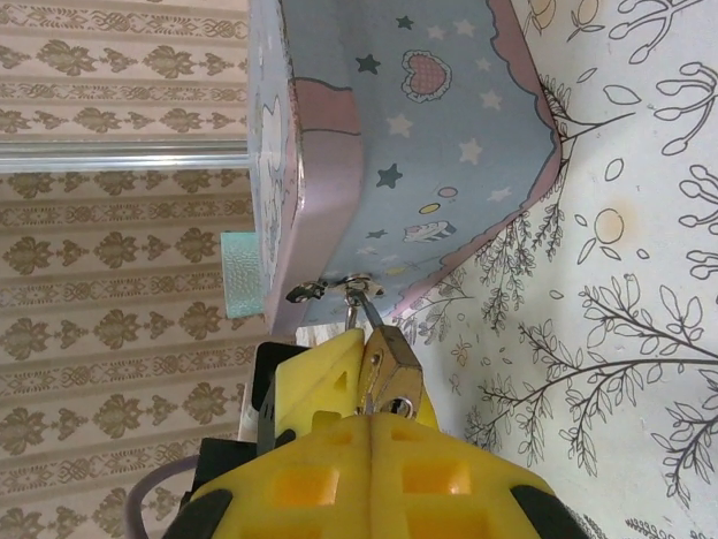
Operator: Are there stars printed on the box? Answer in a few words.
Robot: Yes, there are.
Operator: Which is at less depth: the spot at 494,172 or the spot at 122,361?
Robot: the spot at 494,172
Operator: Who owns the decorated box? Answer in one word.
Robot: Unknown
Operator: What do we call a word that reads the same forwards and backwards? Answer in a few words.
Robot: A palindrome
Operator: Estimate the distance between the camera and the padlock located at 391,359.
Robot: roughly 0.123 m
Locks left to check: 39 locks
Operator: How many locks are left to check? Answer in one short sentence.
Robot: There are 39 locks left to check.
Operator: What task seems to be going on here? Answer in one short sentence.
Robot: The gripper seems to be handling a padlock on the latch of a decorated box.
